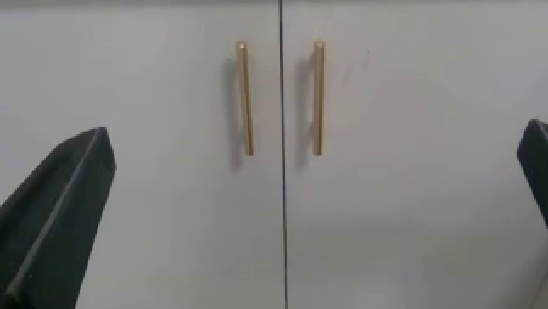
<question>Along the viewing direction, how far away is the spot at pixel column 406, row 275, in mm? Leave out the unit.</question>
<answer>857</answer>
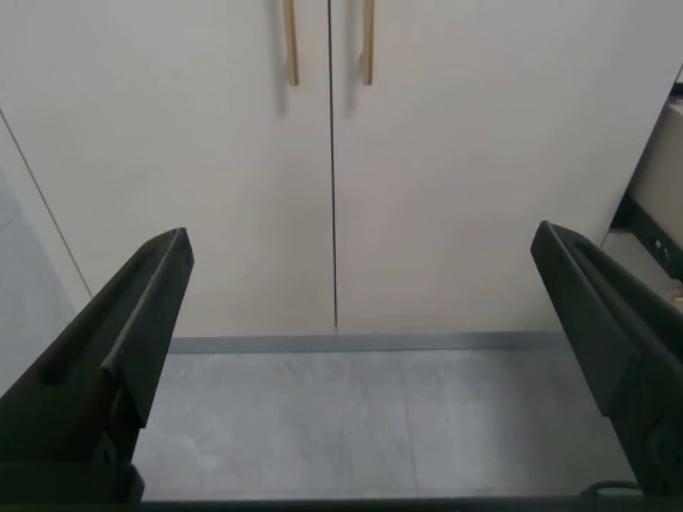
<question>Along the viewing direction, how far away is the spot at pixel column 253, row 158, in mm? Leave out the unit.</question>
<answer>606</answer>
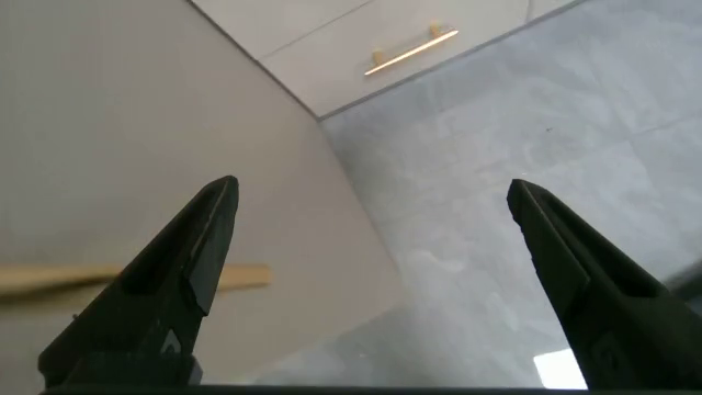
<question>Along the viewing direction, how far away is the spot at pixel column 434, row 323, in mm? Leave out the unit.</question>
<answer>678</answer>
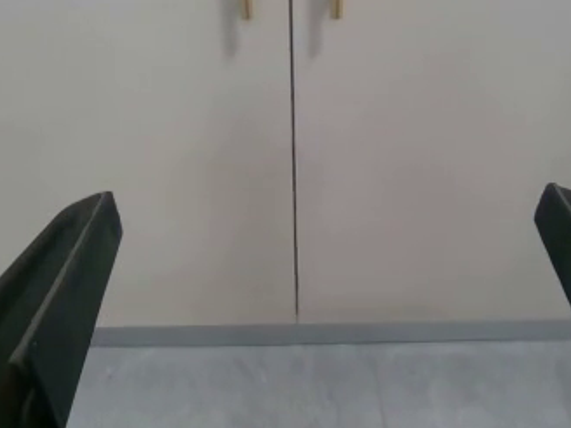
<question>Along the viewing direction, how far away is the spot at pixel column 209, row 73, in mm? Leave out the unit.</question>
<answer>589</answer>
